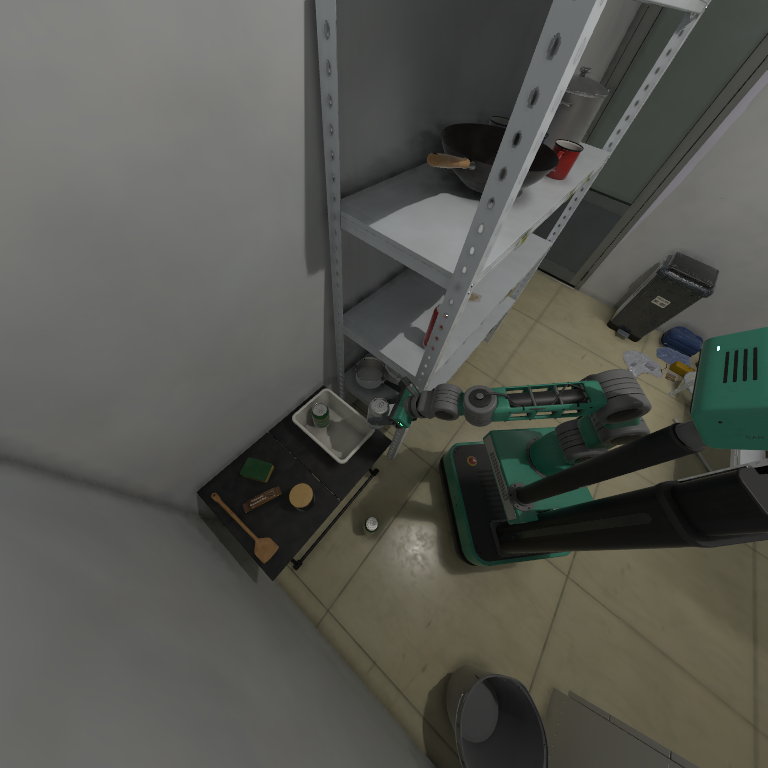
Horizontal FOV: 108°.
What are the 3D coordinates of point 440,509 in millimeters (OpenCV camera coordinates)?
(294, 652, 1430)

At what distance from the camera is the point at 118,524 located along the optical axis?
0.58 metres

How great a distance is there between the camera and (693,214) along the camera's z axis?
6.183 feet

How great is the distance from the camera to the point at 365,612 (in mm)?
1176

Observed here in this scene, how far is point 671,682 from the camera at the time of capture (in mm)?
1162

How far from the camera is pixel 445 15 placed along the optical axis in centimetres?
61.9

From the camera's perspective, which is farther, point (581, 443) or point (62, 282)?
point (581, 443)

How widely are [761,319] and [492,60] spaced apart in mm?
2707

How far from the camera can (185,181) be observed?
0.43 meters

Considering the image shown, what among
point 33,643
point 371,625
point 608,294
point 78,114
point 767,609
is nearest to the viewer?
point 33,643

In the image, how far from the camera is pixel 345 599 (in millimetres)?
1192

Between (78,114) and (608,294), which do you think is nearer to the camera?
(78,114)

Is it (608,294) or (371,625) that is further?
(608,294)

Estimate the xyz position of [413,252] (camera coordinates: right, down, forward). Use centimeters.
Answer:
(6.3, -28.3, 59.1)

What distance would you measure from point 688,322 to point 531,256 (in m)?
1.99

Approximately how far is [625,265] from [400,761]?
3.20m

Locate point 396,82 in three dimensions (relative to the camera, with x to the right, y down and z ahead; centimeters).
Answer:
(2.8, -68.2, 62.2)

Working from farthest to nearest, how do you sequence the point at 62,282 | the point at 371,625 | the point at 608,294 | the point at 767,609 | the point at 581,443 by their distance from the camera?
the point at 608,294, the point at 767,609, the point at 371,625, the point at 581,443, the point at 62,282

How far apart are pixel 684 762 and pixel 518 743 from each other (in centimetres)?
47.0

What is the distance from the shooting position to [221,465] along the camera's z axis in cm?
97.9

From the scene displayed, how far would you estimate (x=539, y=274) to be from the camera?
2682 millimetres

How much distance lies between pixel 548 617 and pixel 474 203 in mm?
1687

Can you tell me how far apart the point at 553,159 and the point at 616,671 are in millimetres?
1941
